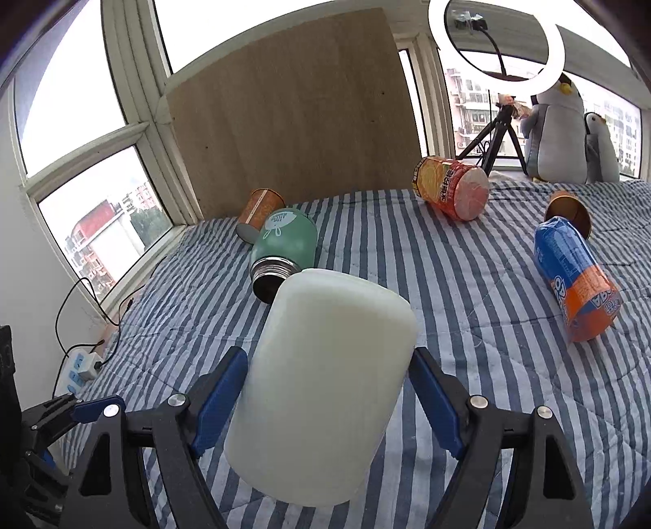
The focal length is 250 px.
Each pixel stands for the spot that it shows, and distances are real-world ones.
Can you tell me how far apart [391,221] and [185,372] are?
33.6 cm

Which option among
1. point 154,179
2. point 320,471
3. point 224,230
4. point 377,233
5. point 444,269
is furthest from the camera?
point 154,179

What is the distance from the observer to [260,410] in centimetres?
8.4

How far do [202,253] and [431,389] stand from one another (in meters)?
0.482

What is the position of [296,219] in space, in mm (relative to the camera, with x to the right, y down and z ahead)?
(-36, -76, 297)

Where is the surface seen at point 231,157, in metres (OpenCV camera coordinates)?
(-0.215, -0.281, 0.489)

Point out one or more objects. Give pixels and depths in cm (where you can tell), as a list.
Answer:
- white cup [322, 391]: 8.1 cm
- blue bottle [576, 281]

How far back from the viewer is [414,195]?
39.9 centimetres

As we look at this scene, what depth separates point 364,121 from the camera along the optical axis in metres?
0.397

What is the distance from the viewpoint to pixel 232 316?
0.288 m

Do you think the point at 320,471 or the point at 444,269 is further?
the point at 444,269

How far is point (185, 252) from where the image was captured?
489 mm

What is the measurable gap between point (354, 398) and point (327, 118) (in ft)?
1.579

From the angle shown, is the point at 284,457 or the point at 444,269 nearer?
the point at 284,457

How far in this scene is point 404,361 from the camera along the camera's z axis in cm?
8.8

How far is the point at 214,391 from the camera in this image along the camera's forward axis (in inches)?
2.87

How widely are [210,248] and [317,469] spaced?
46.6 centimetres

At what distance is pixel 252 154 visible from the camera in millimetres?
478
